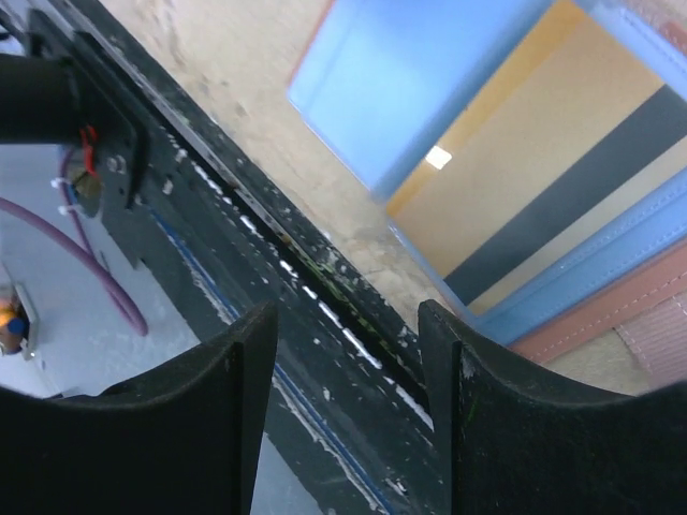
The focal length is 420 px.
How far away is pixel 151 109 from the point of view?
0.928 ft

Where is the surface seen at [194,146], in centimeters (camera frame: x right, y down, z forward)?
(-9.9, -7.4, 26.8)

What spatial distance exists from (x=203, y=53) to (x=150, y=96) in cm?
7.1

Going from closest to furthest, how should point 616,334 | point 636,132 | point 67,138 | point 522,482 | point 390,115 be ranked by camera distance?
point 522,482 → point 636,132 → point 616,334 → point 390,115 → point 67,138

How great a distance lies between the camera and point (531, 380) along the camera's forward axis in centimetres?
7.7

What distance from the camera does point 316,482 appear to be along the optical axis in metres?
0.24

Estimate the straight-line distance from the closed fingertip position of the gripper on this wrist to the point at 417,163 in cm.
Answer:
5.8

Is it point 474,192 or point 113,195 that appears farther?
point 113,195

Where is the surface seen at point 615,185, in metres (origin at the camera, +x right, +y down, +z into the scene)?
(0.072, -0.021, 0.113)

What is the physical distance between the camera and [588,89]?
0.368ft

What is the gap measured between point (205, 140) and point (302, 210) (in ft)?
0.31

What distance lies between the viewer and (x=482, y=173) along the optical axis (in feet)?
0.45

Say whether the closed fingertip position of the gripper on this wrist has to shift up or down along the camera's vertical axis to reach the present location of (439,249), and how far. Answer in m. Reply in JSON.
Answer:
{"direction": "up", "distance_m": 0.021}

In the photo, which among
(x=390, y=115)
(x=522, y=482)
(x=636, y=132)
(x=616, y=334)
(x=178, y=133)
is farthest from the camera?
(x=178, y=133)

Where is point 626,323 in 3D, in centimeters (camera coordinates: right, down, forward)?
(8.6, 1.9, 13.0)

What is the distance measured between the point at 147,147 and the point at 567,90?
0.877 ft

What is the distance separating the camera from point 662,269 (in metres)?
0.12

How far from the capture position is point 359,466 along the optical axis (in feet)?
0.72

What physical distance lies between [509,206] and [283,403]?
176 millimetres

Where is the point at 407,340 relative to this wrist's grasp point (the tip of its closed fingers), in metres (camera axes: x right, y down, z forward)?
(0.027, 0.019, 0.042)

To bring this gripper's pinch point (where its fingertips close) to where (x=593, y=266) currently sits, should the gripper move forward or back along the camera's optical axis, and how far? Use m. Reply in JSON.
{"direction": "back", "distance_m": 0.025}

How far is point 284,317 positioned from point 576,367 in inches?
5.77

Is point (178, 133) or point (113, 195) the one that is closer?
point (178, 133)

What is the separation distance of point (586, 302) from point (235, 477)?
0.370 feet

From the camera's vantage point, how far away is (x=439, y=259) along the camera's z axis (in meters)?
0.16

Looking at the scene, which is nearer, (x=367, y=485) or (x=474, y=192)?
(x=474, y=192)

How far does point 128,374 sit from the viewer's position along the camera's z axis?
40.7 cm
